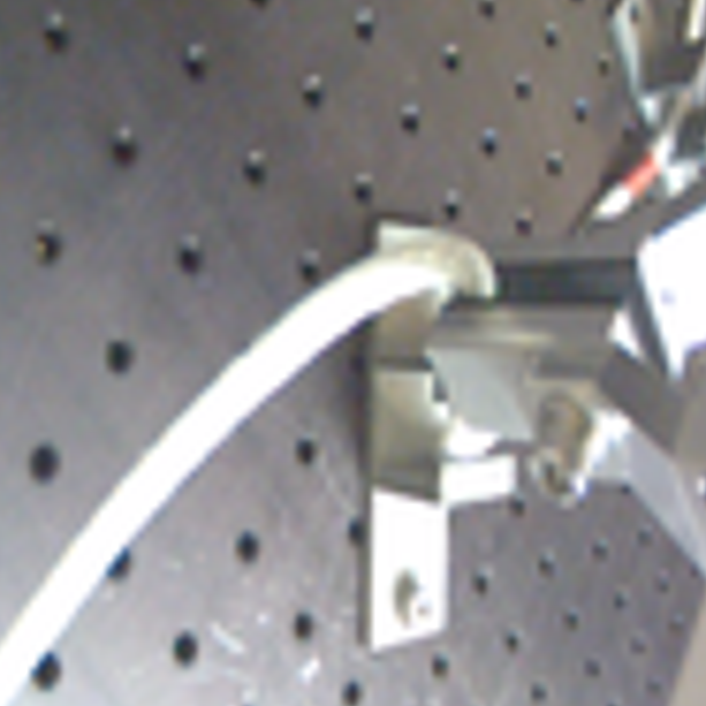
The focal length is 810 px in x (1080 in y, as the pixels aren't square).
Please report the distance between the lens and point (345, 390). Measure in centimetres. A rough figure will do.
22 cm.
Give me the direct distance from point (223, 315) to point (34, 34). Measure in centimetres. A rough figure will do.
7 cm.
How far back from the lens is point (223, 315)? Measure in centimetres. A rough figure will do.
19 cm.
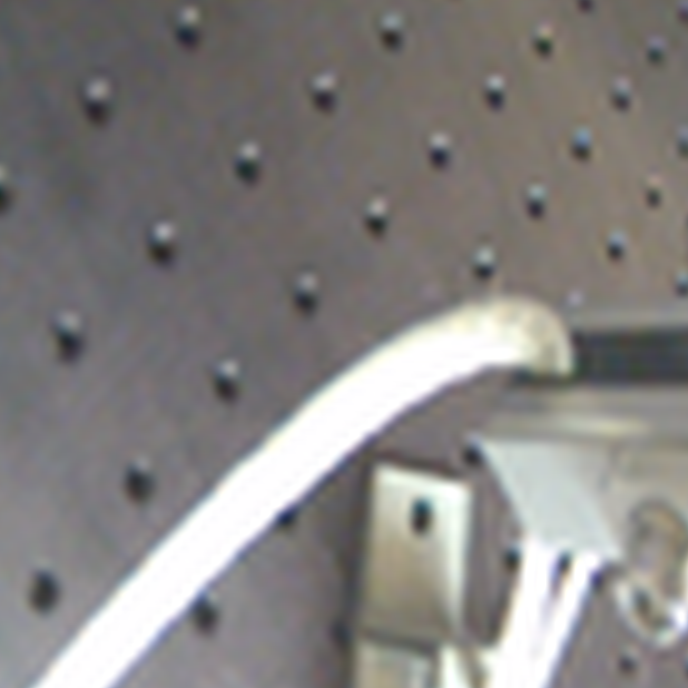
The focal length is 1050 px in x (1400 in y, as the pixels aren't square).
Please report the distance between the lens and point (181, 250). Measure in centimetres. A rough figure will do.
21 cm.
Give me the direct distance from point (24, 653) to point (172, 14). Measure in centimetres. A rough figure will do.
10 cm.
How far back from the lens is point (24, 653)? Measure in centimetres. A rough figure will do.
18 cm.
